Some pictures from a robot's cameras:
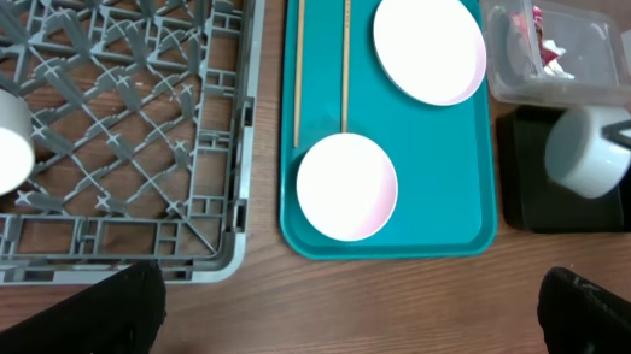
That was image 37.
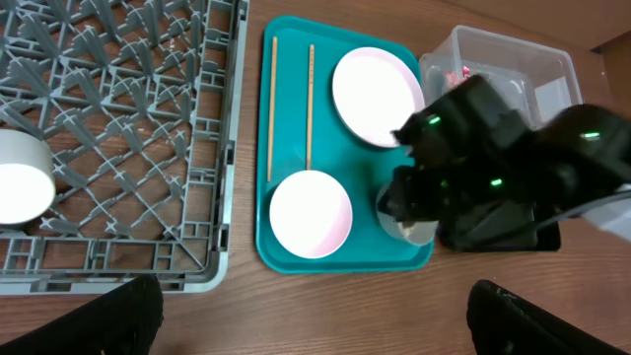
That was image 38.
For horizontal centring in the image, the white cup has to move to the right.
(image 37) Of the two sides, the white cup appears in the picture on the right.
